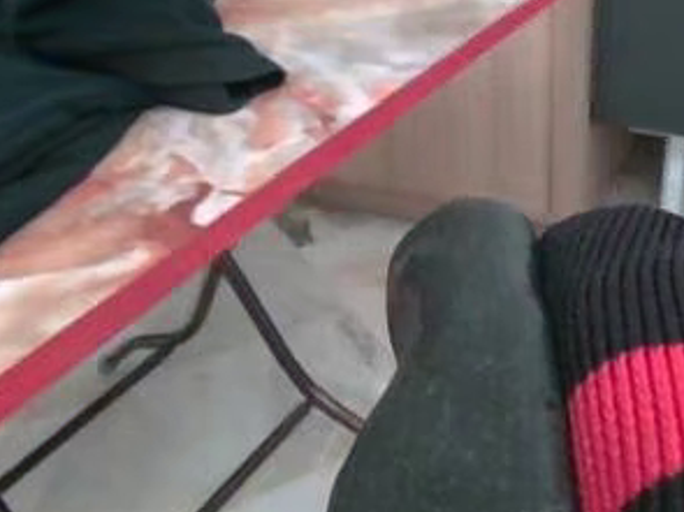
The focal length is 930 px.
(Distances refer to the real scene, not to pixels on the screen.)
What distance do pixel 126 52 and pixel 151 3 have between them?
0.03 meters

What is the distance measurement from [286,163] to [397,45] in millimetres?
154

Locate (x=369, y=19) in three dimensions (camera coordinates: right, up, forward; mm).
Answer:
(19, 149, 589)

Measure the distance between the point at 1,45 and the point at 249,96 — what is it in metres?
0.12

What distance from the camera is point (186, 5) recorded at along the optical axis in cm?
49.9

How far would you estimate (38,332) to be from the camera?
1.120 ft

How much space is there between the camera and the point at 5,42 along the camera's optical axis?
481 millimetres

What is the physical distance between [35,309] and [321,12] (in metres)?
0.33

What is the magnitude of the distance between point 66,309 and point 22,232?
0.185 feet

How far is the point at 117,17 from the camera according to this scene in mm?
474

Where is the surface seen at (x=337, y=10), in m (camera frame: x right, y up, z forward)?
(-0.002, 0.160, 0.611)

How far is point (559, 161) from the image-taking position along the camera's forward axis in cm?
153.7

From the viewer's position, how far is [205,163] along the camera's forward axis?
0.43 metres

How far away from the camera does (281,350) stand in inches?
46.71

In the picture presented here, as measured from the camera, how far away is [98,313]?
1.165ft

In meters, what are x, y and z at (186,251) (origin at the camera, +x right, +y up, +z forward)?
(-0.060, 0.002, 0.383)

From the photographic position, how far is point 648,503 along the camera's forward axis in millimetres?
78
